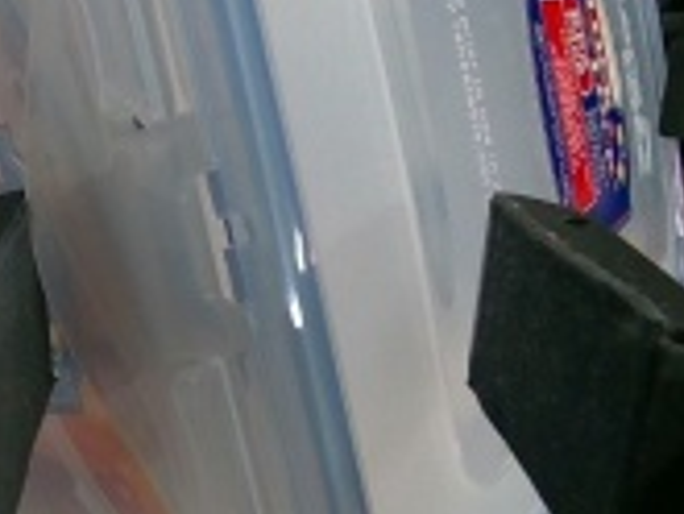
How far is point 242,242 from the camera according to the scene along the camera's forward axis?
8.8cm

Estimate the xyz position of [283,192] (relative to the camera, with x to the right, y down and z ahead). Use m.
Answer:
(-0.006, -0.006, 0.088)

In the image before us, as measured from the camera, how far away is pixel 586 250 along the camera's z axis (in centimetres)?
9.1

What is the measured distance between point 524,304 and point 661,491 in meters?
0.024

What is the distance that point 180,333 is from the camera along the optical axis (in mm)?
95

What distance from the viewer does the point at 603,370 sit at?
0.084 meters

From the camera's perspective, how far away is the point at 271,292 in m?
0.089

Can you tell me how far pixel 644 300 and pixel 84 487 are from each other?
70 mm

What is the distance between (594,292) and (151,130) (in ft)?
0.147

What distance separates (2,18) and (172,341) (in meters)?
0.040

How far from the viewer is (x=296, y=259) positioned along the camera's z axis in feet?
0.292

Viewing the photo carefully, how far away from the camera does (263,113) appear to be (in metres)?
0.086

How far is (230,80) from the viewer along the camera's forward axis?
8.5cm

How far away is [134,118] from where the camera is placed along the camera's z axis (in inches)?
3.52

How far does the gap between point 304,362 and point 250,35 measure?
0.032m

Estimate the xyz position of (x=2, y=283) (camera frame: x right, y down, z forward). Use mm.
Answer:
(-34, 3, 85)

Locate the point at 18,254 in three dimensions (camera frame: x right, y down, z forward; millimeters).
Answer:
(-34, 0, 92)

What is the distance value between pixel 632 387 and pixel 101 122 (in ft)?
0.185
